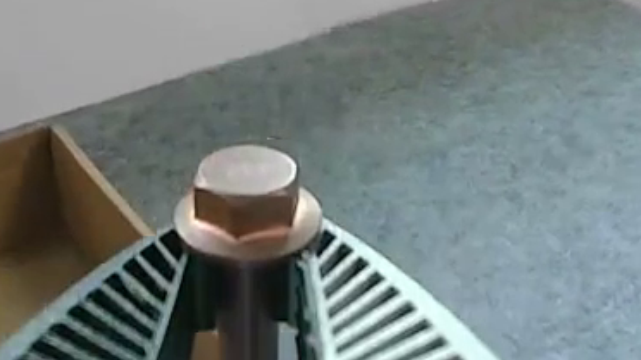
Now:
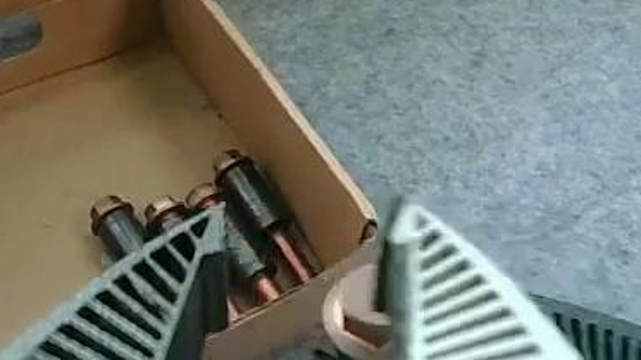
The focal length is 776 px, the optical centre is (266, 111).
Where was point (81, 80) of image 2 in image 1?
out of view
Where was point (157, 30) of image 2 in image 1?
[55, 222]
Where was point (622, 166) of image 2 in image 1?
[536, 326]
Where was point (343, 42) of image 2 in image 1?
hidden
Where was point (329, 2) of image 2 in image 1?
hidden
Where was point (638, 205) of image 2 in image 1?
out of view
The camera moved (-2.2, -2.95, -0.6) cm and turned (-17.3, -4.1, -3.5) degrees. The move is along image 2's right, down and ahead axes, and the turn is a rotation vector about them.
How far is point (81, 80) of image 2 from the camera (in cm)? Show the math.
Match in image 1: out of view, so can't triangulate
Depth by eye: about 41.0 cm
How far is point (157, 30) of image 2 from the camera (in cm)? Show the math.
Match in image 1: (55, 222)
Lens distortion: small
Corrected for the turn = (55, 222) rotated by (17.3, 4.1, 3.5) degrees = (114, -25)
Shift in y = -25 - 30 = -55 px
Pixels from centre = -25 - 111 = -136 px
Depth = (focal length * move down - pixels from centre * move ahead) / shift = (776 * (-2.95) - (-136) * (-0.6)) / (-55) = (-2289.2 - 81.6) / (-55) = -2370.8 / (-55) = 43.1 cm
